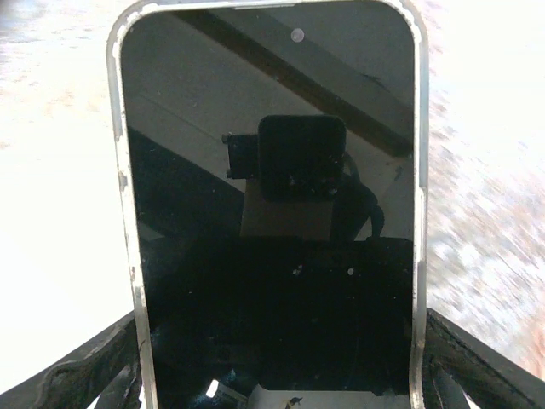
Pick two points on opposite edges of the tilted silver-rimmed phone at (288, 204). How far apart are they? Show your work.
True span: about 7.8 cm
Edge pixels: (123, 204), (424, 204)
Span in pixels = 424 - 123 = 301 px
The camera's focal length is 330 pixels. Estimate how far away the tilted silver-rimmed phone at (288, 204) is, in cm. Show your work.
Depth = focal length * true span / span in pixels = 330 * 7.8 / 301 = 8.6 cm
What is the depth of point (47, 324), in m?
0.10
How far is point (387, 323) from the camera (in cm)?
8.6
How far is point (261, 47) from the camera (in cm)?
8.0
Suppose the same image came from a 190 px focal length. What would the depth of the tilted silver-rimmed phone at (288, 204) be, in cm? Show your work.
Depth = focal length * true span / span in pixels = 190 * 7.8 / 301 = 4.9 cm
